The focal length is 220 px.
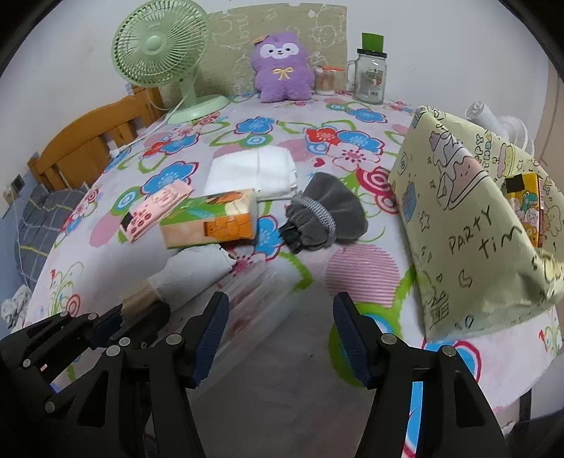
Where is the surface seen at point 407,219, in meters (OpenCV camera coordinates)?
(0.105, -0.018, 0.157)

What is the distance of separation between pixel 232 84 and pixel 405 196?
0.58 meters

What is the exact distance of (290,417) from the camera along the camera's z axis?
0.311 ft

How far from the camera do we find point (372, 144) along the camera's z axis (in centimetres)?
26.8

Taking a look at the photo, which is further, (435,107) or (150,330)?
(435,107)

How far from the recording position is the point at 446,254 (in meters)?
0.10

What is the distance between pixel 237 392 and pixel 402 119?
508mm

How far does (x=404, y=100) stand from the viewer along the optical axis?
494mm

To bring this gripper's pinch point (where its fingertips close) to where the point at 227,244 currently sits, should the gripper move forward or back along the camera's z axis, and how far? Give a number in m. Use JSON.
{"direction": "forward", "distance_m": 0.047}

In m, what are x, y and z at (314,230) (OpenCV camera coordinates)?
(0.022, -0.007, 0.141)

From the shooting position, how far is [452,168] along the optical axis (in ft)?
0.29

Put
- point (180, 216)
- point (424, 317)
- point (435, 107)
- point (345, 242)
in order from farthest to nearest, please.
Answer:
1. point (435, 107)
2. point (345, 242)
3. point (180, 216)
4. point (424, 317)

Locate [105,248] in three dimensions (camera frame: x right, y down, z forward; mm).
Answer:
(-198, 7, 187)

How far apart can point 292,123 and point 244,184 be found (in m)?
0.21

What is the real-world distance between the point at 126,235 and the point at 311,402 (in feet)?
0.74

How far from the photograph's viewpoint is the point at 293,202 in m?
0.15

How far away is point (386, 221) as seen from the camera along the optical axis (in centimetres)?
17.9

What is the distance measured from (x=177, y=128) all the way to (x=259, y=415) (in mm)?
498

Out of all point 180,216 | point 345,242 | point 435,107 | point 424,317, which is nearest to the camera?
point 424,317

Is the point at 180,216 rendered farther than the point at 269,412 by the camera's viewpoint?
Yes

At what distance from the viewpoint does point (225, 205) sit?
14.8 centimetres

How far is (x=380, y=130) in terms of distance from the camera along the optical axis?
11.87 inches

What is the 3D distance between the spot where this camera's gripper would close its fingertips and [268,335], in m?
0.03

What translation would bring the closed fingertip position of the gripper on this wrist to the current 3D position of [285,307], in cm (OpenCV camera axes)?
(0.2, 0.7, 1.1)

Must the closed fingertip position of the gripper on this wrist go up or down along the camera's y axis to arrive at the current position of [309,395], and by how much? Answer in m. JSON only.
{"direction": "down", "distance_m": 0.053}

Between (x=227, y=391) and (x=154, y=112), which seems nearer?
(x=227, y=391)

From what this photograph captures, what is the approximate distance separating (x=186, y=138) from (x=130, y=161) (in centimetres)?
11.8
